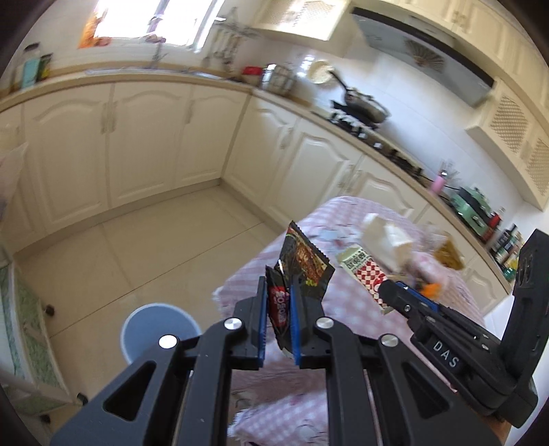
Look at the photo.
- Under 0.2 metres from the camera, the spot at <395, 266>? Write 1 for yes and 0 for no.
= 0
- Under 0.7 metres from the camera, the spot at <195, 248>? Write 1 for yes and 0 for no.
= 0
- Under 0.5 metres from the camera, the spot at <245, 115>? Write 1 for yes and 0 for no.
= 0
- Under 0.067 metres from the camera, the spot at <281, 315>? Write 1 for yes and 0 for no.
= 0
